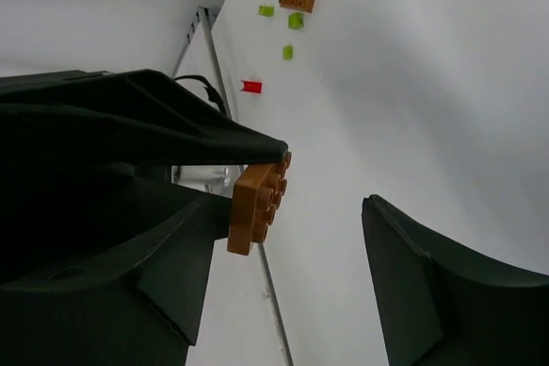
- Say how far the tool tip is from the orange-brown lego seen at [261, 188]. In inches, please.
- 0.5in.
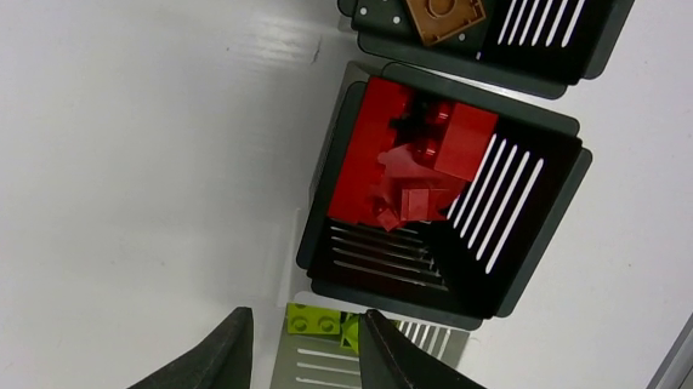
- Say how far the tool tip is from the lego seen at [443, 9]. In inches, please.
- 6.6in.
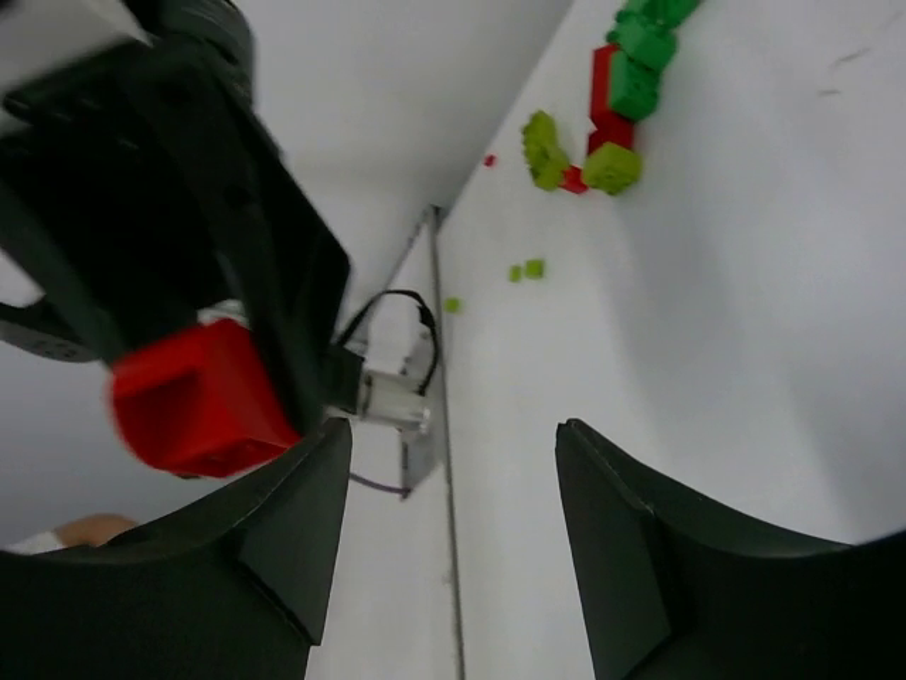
- Say how far the tool tip is from the red lego brick seen at [193, 400]. In inches, please.
- 2.9in.
